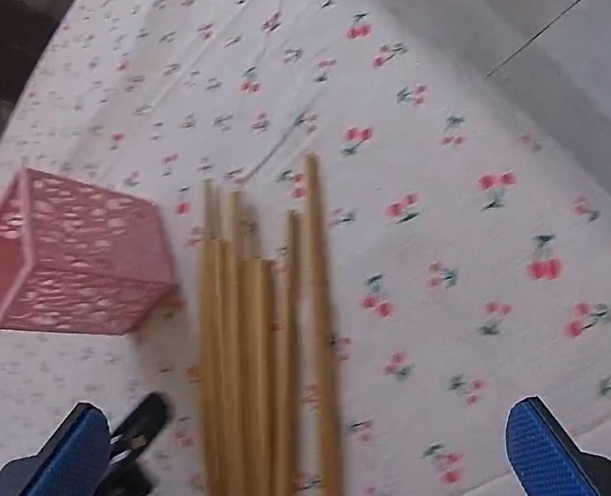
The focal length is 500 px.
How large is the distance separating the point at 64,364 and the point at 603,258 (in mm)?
393

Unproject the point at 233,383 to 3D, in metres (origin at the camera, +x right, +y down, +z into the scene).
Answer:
(-0.038, 0.071, 0.253)

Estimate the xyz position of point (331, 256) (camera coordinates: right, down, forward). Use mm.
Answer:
(12, 4, 236)

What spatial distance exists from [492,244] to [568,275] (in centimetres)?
3.4

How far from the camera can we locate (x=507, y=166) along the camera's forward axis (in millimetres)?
190

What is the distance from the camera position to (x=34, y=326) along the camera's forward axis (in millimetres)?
263

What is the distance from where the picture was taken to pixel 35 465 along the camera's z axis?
7.8 cm

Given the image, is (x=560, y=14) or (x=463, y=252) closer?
(x=463, y=252)

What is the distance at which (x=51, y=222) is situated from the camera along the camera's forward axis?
0.784ft

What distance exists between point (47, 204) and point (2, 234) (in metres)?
0.065

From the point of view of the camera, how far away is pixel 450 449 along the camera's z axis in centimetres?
18.6

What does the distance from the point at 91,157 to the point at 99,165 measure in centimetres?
1.6

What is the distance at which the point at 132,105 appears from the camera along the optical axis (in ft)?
1.174

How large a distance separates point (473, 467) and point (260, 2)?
292 mm

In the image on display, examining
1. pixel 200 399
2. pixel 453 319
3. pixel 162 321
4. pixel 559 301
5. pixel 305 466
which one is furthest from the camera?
pixel 162 321

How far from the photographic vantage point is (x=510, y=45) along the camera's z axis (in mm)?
455

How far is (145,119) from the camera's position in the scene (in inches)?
13.69

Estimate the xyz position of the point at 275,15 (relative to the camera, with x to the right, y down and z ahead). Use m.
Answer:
(-0.019, -0.145, 0.285)

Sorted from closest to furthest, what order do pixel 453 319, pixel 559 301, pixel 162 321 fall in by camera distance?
pixel 559 301
pixel 453 319
pixel 162 321

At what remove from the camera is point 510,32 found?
18.00 inches

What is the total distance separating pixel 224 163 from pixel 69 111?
0.234 meters

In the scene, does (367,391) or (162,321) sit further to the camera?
(162,321)

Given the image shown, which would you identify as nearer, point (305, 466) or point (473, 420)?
point (473, 420)
